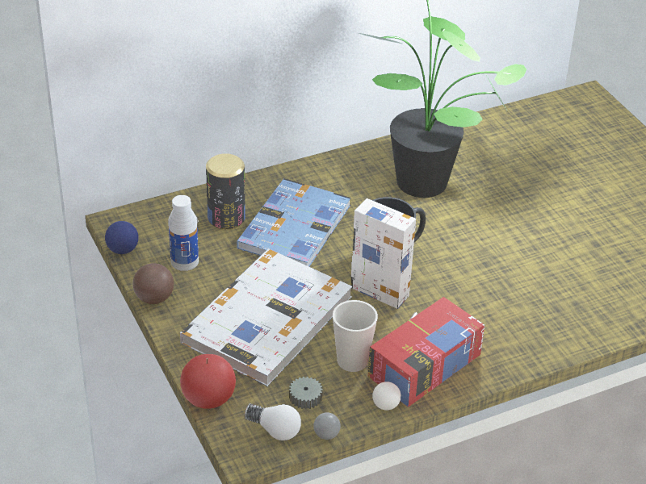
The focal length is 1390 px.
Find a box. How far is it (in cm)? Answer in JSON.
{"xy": [426, 350], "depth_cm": 211.5}
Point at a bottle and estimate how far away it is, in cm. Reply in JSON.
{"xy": [183, 235], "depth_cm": 228.8}
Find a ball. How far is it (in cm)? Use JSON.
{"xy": [386, 395], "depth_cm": 208.3}
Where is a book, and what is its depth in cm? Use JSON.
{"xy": [295, 222], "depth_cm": 241.7}
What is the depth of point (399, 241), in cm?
219.0
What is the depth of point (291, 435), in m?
2.036
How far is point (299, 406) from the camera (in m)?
2.109
